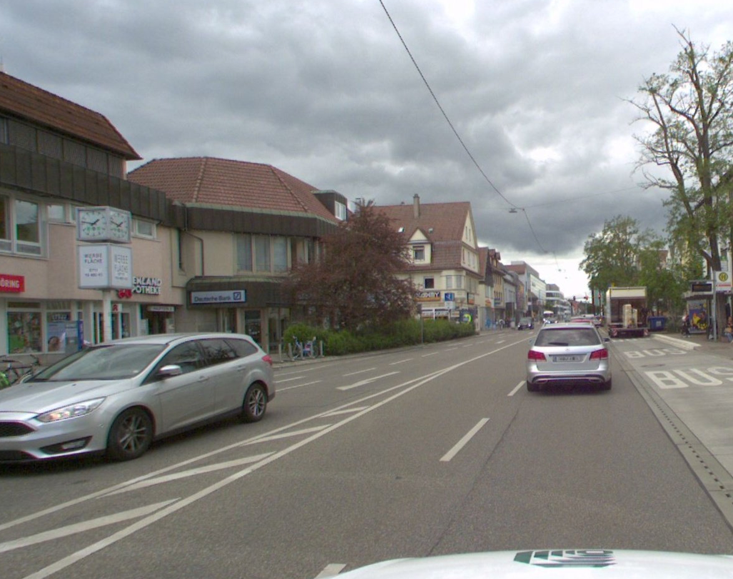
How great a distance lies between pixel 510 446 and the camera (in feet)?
23.5

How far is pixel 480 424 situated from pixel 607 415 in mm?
1986

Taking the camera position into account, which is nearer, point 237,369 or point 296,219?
point 237,369

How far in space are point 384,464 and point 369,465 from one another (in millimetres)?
159

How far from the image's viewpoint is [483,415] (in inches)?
377

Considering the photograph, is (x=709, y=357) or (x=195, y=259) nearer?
(x=709, y=357)

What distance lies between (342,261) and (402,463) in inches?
1108

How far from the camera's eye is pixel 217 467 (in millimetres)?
7236

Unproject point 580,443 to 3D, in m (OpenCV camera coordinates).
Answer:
(2.56, 1.85, 6.94)

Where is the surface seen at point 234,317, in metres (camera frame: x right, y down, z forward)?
(-7.77, 1.91, 43.32)

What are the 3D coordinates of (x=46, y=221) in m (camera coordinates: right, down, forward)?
(-12.15, -2.61, 29.94)

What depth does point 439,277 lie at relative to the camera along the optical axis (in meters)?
66.9

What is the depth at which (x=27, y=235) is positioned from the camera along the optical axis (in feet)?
98.2

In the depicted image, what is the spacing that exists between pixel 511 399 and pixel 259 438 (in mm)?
4714

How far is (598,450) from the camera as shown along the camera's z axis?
257 inches

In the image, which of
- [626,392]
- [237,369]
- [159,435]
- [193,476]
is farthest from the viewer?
[626,392]

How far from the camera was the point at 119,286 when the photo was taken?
21.8m

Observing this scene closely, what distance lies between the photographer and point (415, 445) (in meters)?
7.60

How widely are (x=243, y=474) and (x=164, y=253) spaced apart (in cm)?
3132

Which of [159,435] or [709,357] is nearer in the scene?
[159,435]

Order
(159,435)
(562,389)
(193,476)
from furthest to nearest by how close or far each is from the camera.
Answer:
(562,389) → (159,435) → (193,476)

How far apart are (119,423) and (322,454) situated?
2415mm

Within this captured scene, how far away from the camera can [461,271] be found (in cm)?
6618
